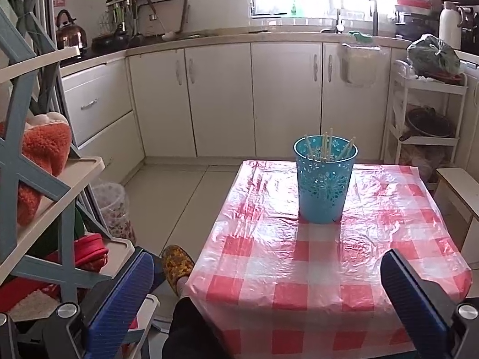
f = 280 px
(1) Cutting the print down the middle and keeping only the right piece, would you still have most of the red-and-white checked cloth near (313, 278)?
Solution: Yes.
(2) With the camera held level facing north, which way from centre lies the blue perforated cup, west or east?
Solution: East.
